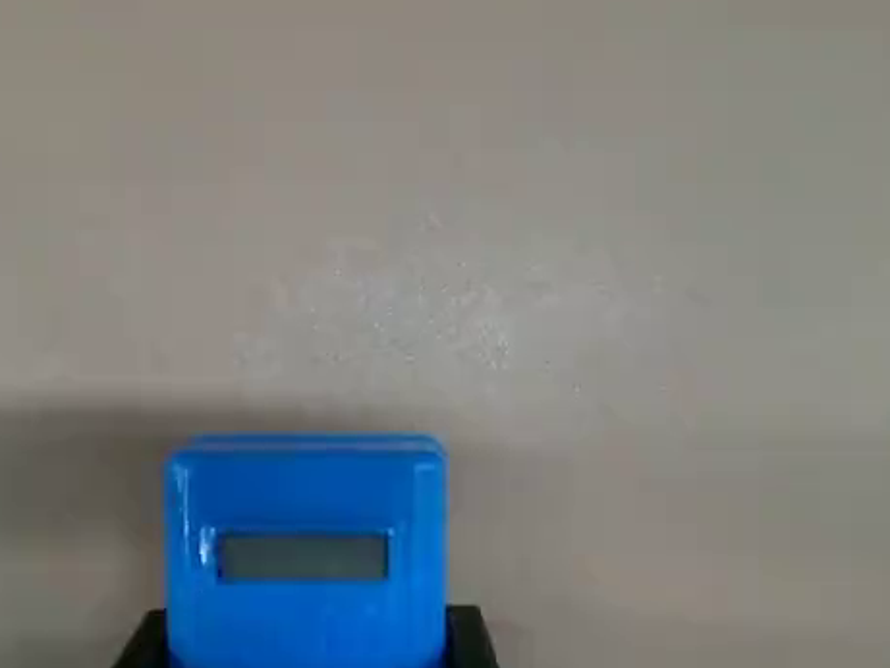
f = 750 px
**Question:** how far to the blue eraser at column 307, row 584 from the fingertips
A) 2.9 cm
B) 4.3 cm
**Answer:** A

